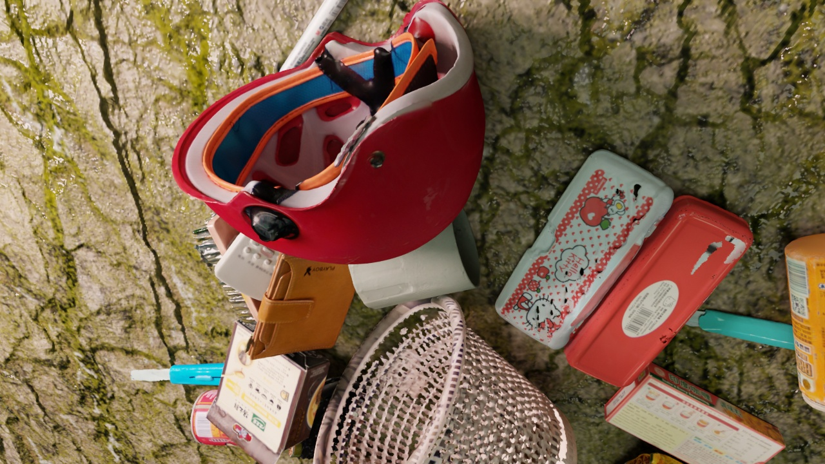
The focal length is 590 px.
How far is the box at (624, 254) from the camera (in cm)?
54.2
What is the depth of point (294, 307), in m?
0.575
